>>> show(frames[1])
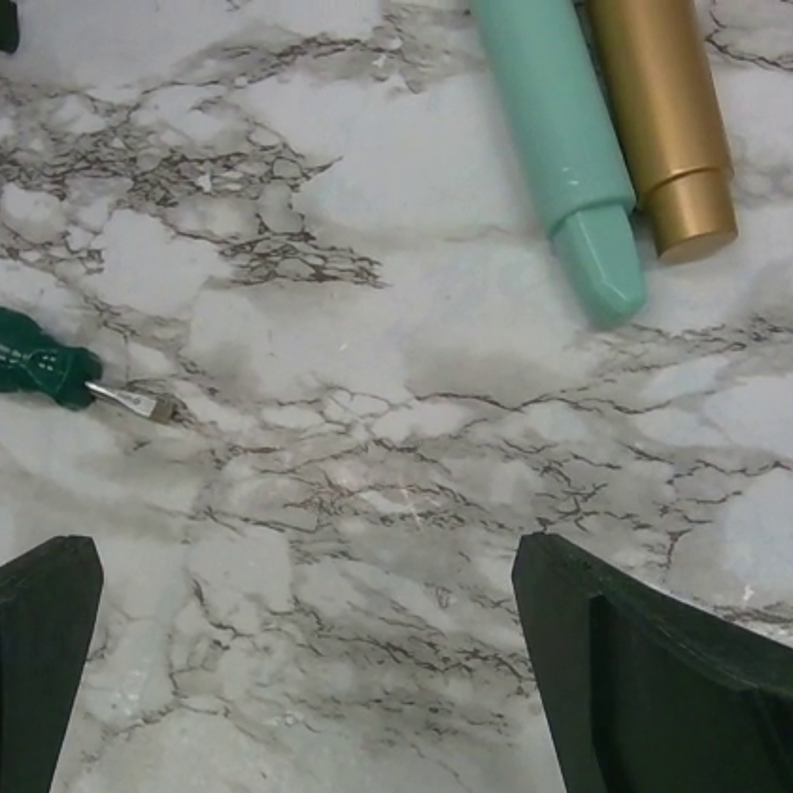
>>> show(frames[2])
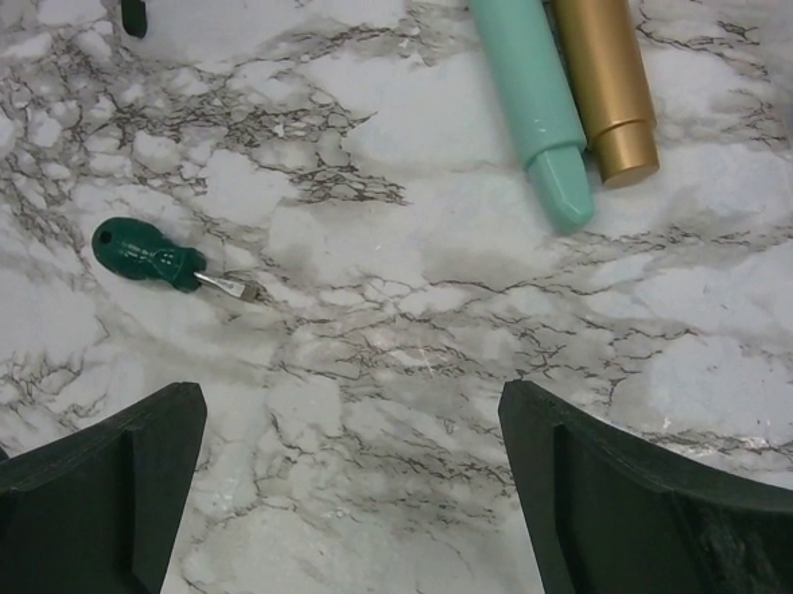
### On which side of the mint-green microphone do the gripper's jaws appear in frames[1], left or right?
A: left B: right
A

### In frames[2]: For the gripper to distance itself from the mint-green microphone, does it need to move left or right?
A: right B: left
B

